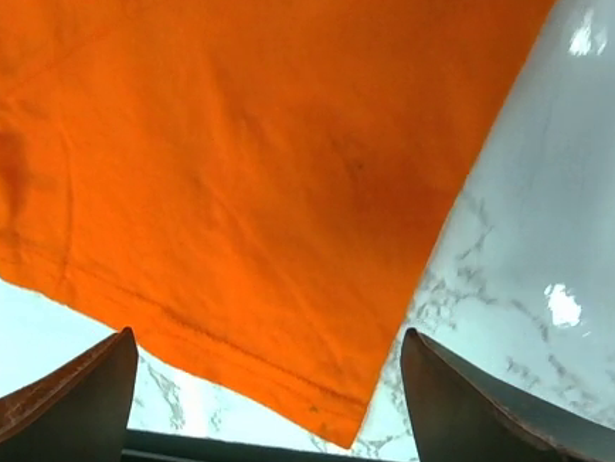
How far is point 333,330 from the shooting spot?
19.0 cm

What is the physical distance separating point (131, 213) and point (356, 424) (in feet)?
0.369

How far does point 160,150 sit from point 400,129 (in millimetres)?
79

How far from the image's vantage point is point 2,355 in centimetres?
25.5

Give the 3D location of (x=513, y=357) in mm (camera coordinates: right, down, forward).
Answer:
(64, 40, 175)

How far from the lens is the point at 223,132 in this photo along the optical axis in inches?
6.86

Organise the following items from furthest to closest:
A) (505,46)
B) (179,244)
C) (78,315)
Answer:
(78,315)
(179,244)
(505,46)

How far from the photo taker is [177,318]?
209mm

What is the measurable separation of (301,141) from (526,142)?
6.2 centimetres

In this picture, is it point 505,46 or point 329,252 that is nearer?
point 505,46

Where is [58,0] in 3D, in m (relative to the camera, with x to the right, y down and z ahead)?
(-0.078, -0.072, 0.173)

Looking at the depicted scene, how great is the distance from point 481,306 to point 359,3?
0.309ft

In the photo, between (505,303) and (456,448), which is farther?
(505,303)

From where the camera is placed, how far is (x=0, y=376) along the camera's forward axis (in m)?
0.262

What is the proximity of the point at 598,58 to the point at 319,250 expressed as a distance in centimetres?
9.1

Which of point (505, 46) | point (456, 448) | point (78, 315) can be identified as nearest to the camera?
point (456, 448)

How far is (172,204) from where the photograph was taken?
0.191 meters

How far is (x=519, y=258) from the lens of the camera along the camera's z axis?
16.3 cm

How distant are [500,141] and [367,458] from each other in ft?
0.419

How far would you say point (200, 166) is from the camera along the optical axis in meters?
0.182

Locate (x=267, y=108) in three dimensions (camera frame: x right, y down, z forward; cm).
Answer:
(-1.2, -3.6, 16.7)

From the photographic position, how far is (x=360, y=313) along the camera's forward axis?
185 mm

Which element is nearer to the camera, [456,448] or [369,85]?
[456,448]
